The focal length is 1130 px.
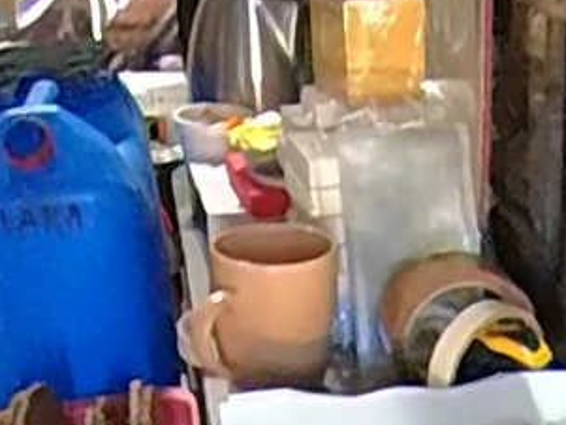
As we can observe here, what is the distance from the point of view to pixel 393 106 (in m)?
0.804

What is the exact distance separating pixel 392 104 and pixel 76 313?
0.399 metres

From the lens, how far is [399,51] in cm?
79.8

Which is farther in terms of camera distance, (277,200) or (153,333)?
(153,333)

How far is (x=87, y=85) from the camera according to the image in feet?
3.632

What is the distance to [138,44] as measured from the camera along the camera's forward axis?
2.785 m

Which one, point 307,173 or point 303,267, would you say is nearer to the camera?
point 303,267

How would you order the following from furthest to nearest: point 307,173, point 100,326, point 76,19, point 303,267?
point 76,19 > point 100,326 > point 307,173 > point 303,267

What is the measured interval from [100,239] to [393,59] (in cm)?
35.6

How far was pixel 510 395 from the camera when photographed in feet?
2.078

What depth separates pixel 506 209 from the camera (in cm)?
80.5

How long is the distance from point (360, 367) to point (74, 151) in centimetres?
36.3

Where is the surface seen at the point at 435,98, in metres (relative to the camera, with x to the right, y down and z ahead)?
(0.110, -0.082, 0.812)

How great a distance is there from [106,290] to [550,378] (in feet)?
1.686

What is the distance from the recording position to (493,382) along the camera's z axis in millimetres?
650

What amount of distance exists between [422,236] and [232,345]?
0.167 meters

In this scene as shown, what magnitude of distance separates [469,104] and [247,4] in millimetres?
357

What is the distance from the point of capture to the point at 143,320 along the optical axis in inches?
42.08

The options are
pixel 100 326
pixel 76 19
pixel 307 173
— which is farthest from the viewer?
pixel 76 19

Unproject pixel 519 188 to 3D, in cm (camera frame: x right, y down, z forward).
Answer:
(16.9, -1.7, 79.7)

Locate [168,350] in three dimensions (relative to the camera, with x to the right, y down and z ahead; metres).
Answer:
(-0.109, 0.132, 1.093)

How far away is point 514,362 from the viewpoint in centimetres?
67.0

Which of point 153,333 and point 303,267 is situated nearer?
point 303,267
